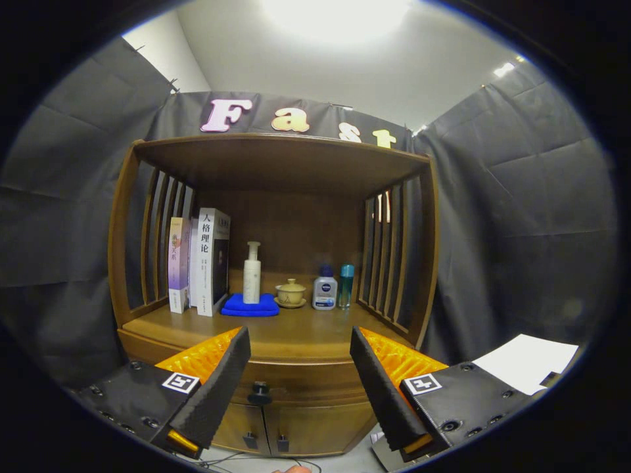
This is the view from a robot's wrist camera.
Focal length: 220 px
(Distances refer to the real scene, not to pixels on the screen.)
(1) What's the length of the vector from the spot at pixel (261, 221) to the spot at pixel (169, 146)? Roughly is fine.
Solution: 38 centimeters.
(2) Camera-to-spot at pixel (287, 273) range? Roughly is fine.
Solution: 62 centimeters.
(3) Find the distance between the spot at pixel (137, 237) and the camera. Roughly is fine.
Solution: 66 centimeters.
